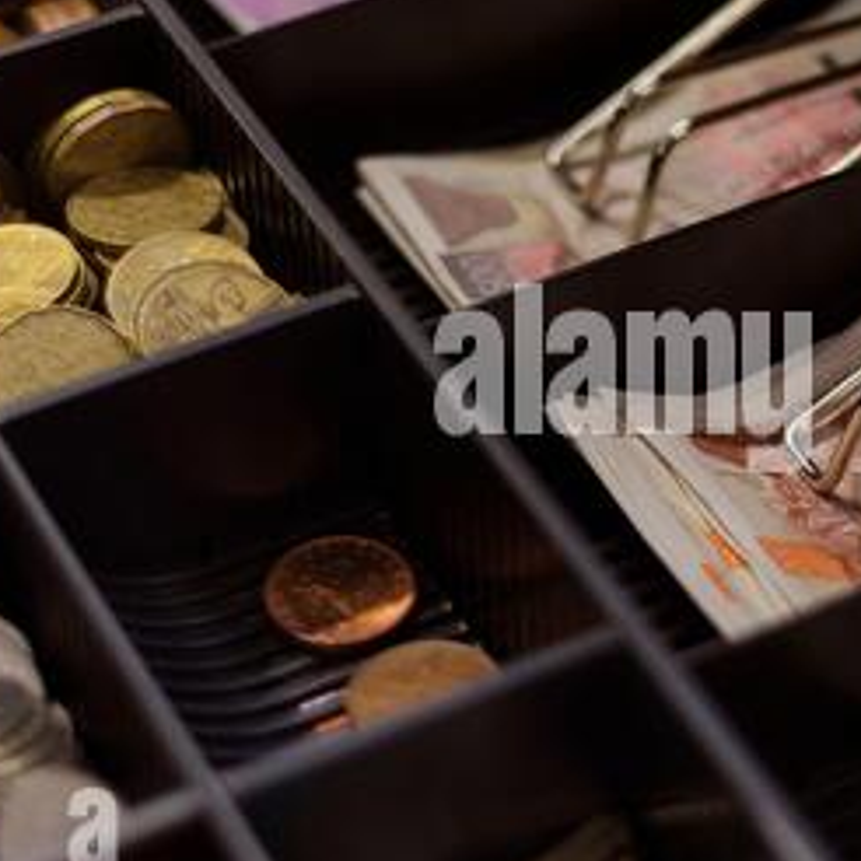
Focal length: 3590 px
the coin compartment at (271, 495) - width ... 7.3 cm
the copper coin at (341, 593) grasp width ... 2.4 cm
depth to the copper coin at (341, 593) ... 57.0 cm
estimated 3D distance, the coin compartment at (271, 495) to the copper coin at (341, 593) ... 2.3 cm
depth at the coin compartment at (271, 495) ... 58.1 cm
